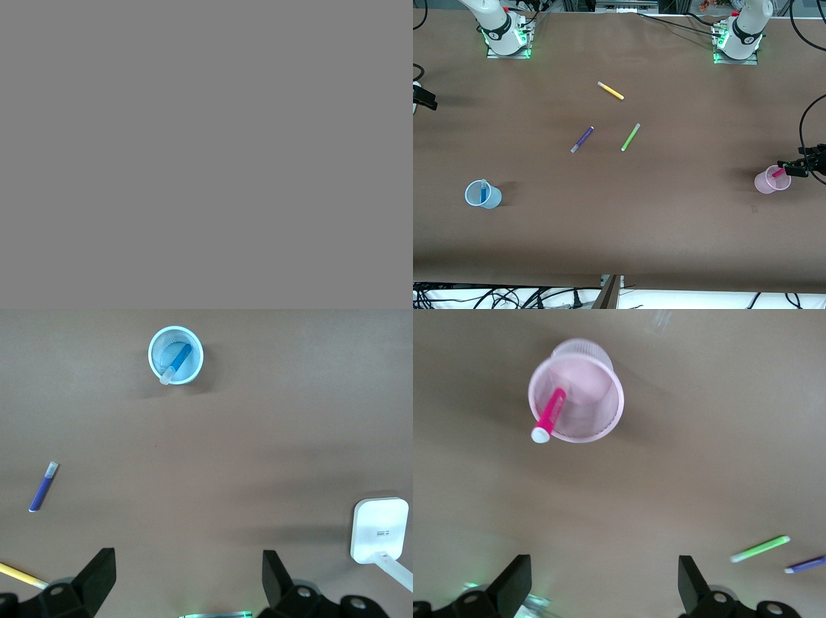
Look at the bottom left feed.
**Tell me if the blue marker at pixel [175, 362] is nearer to the camera than 30cm.**
no

**ok so the blue cup at pixel [156, 346] and the spot at [399, 352], which one is further away from the camera in this shot**
the spot at [399, 352]

**Estimate how far from the lens the spot at [184, 533] is. (in centimetres) A rough figure will do.**
60cm

**What depth would a depth sensor at the camera report for the spot at [161, 582] (centimetres)? A rough figure will do.**
63cm

**Is the spot at [301, 350] more distant from the camera than 20cm?**
yes

**Is the spot at [206, 421] less than 80cm from the camera?**
yes

**How far off is the spot at [380, 430] from whoever took this picture (centimetres)? A rough figure will do.**
54cm

